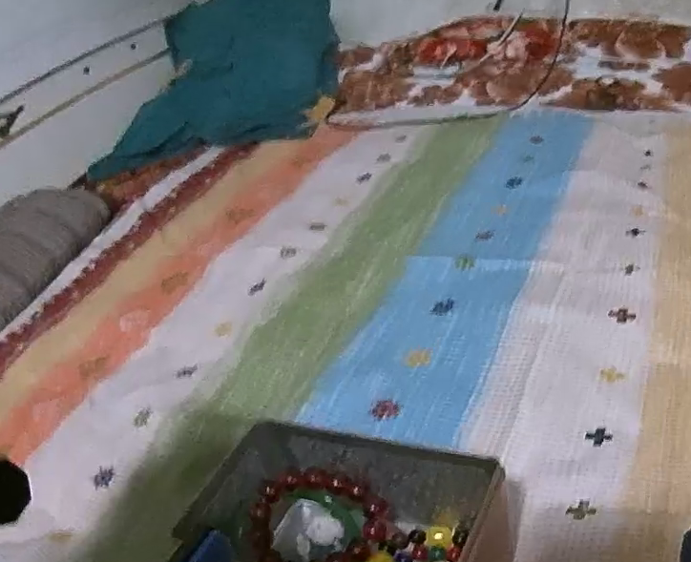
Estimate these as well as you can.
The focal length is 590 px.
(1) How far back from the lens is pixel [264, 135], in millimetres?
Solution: Pixel [264, 135] sits about 976 millimetres away.
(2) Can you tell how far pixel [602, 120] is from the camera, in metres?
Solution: The camera is 0.725 metres from pixel [602, 120].
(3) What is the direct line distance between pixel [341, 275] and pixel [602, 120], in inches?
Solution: Best guess: 17.6 inches.
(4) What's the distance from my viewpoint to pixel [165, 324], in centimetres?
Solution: The depth is 55.0 centimetres.
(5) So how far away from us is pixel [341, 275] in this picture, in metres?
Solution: Somewhere near 0.540 metres.
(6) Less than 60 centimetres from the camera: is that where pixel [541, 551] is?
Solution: yes
